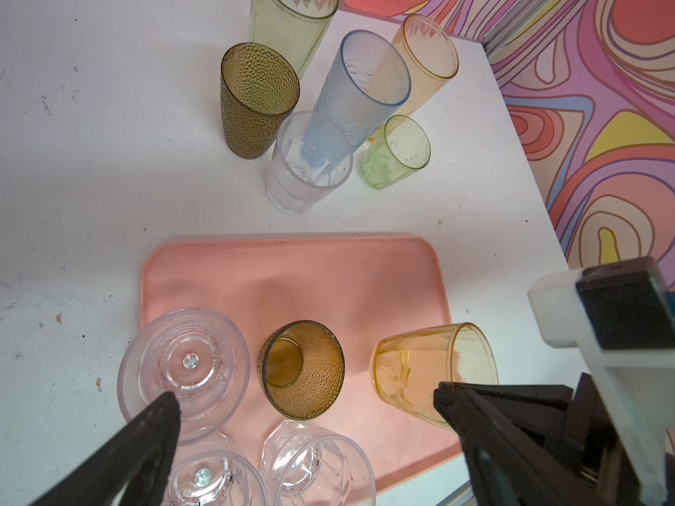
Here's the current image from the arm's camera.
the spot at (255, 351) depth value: 295 millimeters
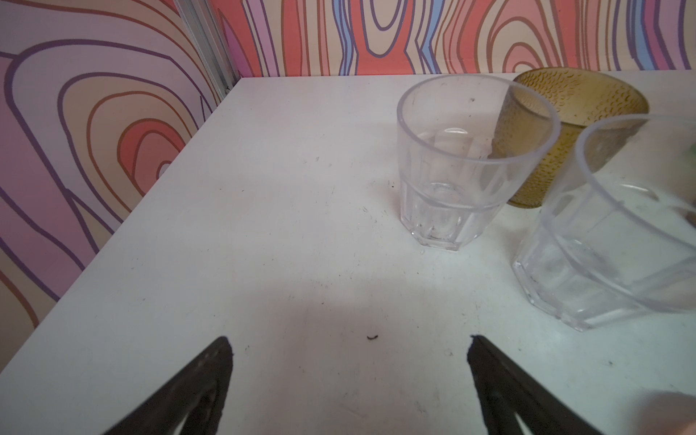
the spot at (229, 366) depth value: 98 millimeters
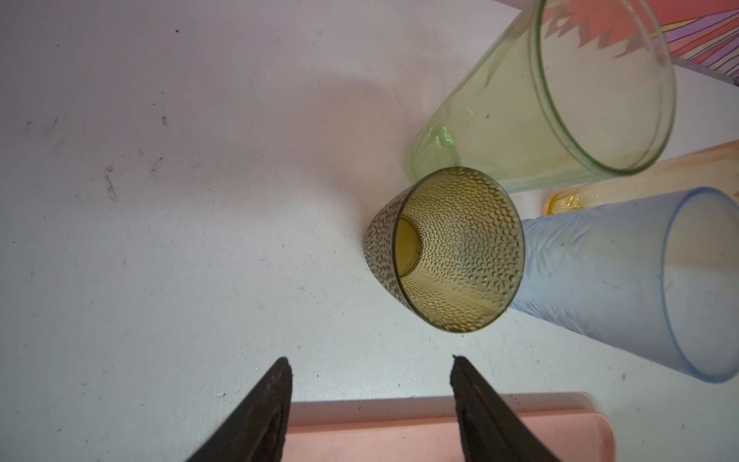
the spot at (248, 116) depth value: 193 millimeters
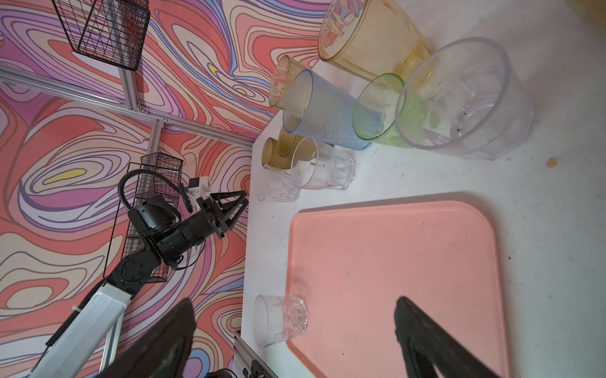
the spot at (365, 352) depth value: 297 millimeters
